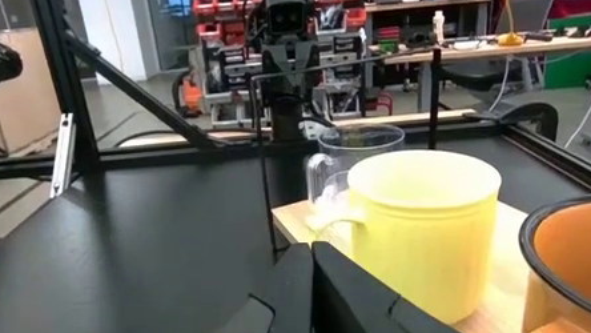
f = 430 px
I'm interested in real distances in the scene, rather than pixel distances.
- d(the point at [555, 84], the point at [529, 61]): 53.0 centimeters.
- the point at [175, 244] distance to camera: 47.2 centimeters.
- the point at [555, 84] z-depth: 373.2 centimeters.
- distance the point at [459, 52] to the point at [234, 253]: 202.8 centimeters.
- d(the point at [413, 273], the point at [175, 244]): 31.6 centimeters.
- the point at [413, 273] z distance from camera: 22.7 centimeters.
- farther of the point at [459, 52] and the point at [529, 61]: The point at [529, 61].
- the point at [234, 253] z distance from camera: 44.6 centimeters.
